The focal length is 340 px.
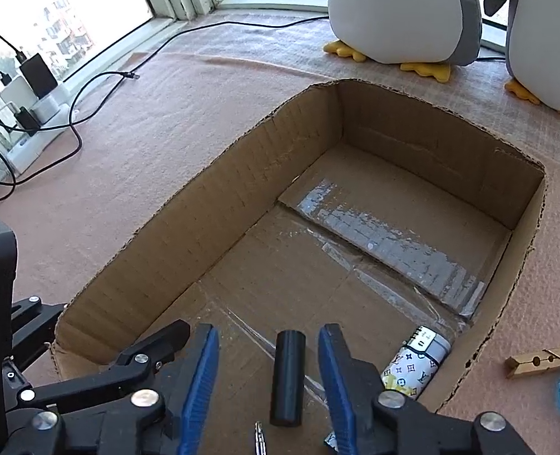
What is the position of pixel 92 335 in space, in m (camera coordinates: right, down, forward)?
(-0.114, 0.065, 0.179)

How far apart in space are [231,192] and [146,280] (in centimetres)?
7.7

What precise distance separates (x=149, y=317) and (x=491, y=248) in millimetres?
227

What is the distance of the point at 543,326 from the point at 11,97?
2.081 ft

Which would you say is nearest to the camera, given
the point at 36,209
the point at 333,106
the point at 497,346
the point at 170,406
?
the point at 170,406

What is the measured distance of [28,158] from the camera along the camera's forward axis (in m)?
0.39

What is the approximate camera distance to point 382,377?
0.517 feet

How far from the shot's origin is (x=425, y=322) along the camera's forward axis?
6.98 inches

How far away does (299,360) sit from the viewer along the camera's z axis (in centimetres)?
17.1

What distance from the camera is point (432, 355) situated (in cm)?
15.7

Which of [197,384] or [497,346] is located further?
[497,346]

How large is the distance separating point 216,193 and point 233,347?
0.309ft

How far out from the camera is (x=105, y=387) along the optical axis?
12.8 cm

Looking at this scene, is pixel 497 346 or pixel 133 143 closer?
pixel 497 346

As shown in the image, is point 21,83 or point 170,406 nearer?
point 170,406

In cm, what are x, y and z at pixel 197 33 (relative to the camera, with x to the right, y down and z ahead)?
(-13.6, -33.1, 50.4)

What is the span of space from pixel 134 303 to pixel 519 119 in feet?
1.19

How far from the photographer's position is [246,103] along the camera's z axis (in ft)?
1.11

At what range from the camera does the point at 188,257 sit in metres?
0.21

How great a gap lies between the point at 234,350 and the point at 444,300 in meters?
0.13

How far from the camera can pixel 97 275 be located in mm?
171

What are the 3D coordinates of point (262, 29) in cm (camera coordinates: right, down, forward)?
(-2.4, -30.0, 45.8)

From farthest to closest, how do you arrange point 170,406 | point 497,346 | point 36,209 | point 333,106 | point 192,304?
point 36,209 → point 333,106 → point 192,304 → point 497,346 → point 170,406
